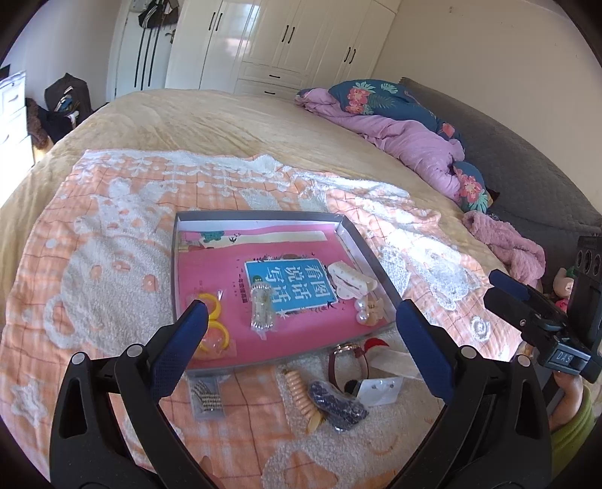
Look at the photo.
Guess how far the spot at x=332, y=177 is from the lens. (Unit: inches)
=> 25.0 in
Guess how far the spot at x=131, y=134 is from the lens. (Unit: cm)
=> 52.2 cm
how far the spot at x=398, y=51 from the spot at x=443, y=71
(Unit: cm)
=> 73.1 cm
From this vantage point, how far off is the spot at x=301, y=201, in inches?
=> 19.4 in
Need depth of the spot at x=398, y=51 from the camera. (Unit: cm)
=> 187.4 cm
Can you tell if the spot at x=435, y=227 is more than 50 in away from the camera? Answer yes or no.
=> No
